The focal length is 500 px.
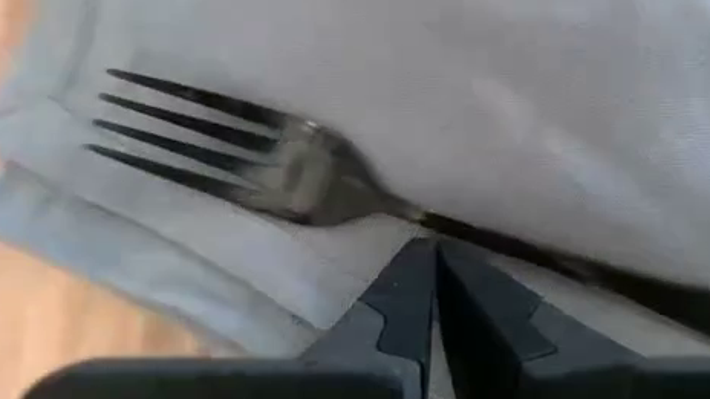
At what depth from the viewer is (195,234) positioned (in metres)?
0.127

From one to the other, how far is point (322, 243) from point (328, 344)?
0.193 feet

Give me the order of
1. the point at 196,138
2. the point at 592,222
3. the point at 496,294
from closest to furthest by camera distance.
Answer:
the point at 496,294
the point at 592,222
the point at 196,138

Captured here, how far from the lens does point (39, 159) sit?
0.139 meters

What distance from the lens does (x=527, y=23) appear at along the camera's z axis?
0.364 ft

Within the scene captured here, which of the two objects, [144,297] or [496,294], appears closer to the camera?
[496,294]

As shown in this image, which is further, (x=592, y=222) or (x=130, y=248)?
(x=130, y=248)

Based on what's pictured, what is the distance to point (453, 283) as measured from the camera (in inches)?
3.37

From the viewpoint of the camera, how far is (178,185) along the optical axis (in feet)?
0.427

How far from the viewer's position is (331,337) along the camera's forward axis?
0.214 ft

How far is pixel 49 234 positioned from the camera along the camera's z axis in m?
0.137

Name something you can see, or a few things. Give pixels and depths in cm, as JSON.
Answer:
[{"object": "fork", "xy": [260, 161], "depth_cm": 12.4}]

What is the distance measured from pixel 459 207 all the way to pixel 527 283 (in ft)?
0.076

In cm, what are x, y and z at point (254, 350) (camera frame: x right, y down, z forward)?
(-2.3, 3.5, 11.9)

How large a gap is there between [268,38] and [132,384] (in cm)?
10.5

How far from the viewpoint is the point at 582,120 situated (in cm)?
10.9

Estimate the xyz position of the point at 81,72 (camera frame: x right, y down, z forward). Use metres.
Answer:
(-0.075, -0.035, 0.141)

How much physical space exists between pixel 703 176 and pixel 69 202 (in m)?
0.156
